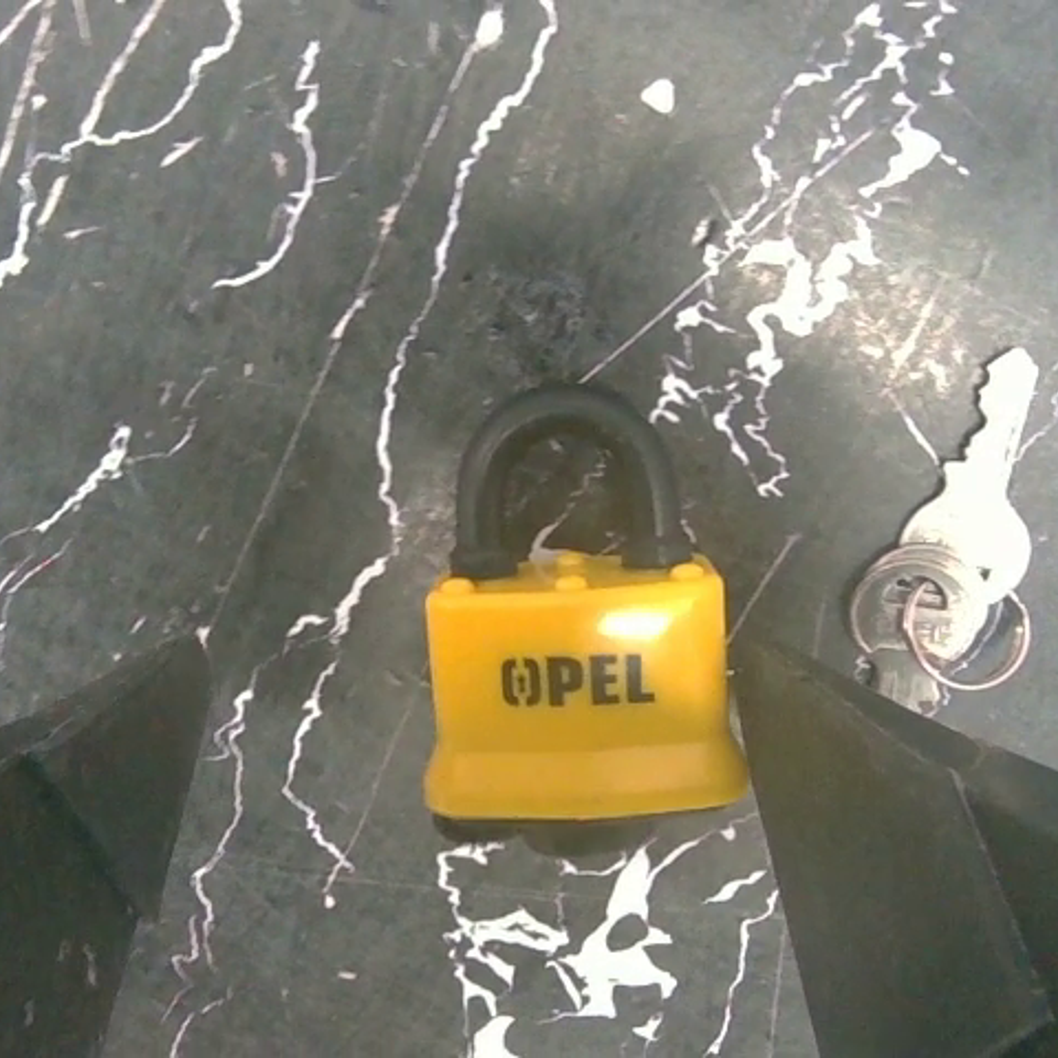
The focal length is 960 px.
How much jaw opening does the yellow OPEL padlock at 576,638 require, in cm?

roughly 4.3 cm

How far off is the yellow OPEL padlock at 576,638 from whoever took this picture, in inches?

roughly 5.4 in

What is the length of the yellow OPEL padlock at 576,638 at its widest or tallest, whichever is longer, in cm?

roughly 6.4 cm

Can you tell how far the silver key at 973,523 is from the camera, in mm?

roughly 148 mm

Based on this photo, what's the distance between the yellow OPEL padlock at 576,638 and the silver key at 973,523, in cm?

roughly 6.6 cm

